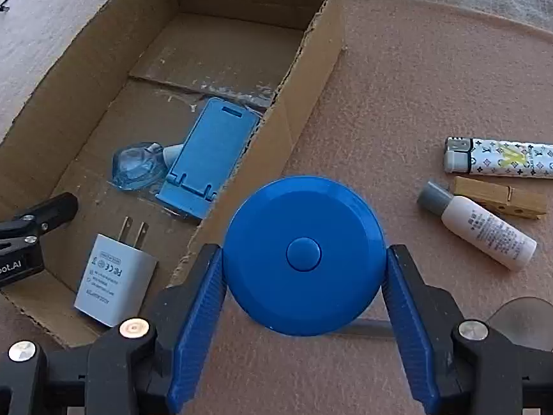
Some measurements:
I need the width of the blue round tape measure.
[A] 15.7 centimeters
[B] 10.5 centimeters
[C] 7.0 centimeters
[D] 4.7 centimeters
D
If I drew a straight line from the grey cap located at <433, 196> to the wooden clothespin located at <504, 199>, how long would it be?
[A] 2.9 centimeters
[B] 4.2 centimeters
[C] 6.1 centimeters
B
